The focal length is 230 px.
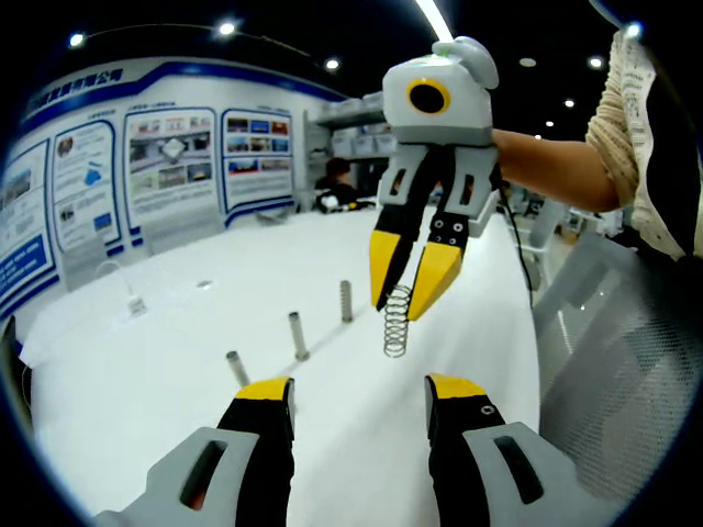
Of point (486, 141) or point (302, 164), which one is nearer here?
point (486, 141)

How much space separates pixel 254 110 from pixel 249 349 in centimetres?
261.5

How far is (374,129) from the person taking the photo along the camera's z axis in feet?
8.62

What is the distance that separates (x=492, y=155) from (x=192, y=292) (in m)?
0.52

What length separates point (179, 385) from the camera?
17.9 cm

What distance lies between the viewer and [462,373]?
0.672 feet

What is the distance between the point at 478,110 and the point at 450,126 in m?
0.02

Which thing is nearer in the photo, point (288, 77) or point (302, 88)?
point (288, 77)

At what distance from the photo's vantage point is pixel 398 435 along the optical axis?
150mm

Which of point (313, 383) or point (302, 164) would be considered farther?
point (302, 164)

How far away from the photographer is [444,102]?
4.20 inches

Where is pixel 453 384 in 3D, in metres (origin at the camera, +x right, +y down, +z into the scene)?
(0.044, 0.052, 0.088)

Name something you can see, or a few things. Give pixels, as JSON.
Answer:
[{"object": "spring", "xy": [395, 329]}]

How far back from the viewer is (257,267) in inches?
20.51

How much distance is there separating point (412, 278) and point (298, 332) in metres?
0.27

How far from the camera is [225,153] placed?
1811 mm

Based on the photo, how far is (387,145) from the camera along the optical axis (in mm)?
2241

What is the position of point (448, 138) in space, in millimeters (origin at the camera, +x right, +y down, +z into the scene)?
(66, -91, 135)
